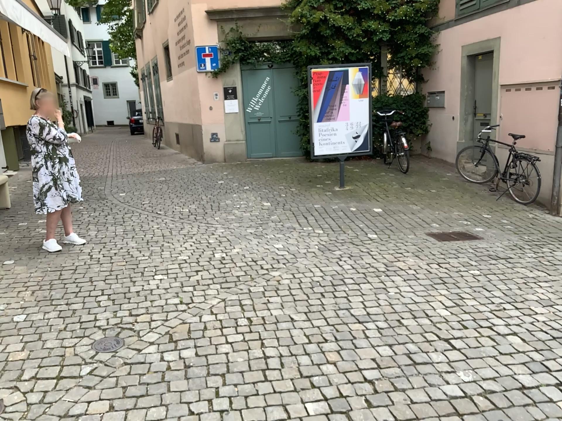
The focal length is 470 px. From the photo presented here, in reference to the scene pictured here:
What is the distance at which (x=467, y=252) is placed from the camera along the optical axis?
15.5ft

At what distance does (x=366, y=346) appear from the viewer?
2.86 meters

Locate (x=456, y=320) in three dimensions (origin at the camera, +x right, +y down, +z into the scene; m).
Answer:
(1.24, 0.75, 3.21)

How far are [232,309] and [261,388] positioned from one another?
102cm

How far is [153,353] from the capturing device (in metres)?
2.80

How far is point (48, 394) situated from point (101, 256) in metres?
2.28

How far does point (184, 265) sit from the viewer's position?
4.33 metres

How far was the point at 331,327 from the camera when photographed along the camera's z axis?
3125mm

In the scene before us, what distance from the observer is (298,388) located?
244cm

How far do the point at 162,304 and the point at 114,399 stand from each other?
116 centimetres

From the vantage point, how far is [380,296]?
362cm

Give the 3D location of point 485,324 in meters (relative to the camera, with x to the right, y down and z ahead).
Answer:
(1.41, 0.77, 3.16)

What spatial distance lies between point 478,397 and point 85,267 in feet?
11.0

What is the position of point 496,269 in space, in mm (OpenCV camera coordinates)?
(1987, 534, 4242)

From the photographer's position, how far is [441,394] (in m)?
2.39

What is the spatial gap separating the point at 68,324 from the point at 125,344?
527 millimetres

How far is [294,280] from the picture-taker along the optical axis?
395 centimetres
